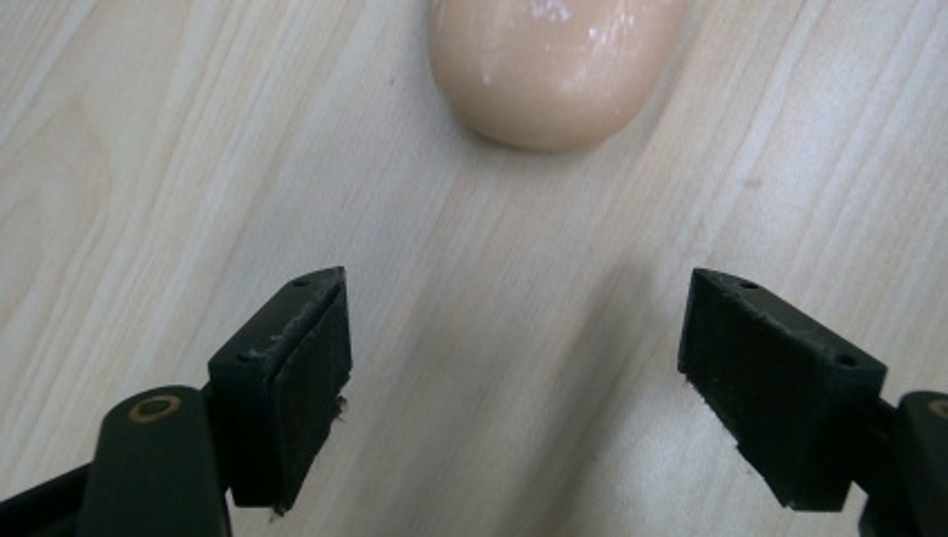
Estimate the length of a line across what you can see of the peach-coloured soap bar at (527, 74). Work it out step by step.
Physical span: about 5.0 cm
Edges: (434, 74), (658, 74)
Span in the image = 658 - 434 = 224 px
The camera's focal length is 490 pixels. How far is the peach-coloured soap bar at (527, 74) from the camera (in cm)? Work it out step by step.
Distance = focal length * physical span / span in the image = 490 * 5.0 / 224 = 10.9 cm
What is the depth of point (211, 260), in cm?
13.3
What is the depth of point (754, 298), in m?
0.081
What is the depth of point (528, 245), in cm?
12.6
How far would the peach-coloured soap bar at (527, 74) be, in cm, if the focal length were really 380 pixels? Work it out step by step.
Distance = focal length * physical span / span in the image = 380 * 5.0 / 224 = 8.5 cm
